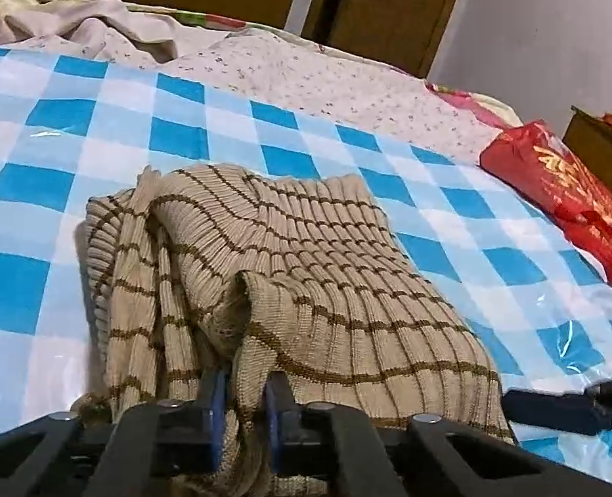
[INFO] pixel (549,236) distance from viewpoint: 53.4 centimetres
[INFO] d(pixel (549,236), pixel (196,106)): 42.8 centimetres
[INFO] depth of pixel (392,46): 282.5 centimetres
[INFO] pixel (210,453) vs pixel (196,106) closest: pixel (210,453)
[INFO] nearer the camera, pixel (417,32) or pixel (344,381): pixel (344,381)
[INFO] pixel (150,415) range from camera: 9.4 centimetres
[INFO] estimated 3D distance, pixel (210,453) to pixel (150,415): 1.5 centimetres
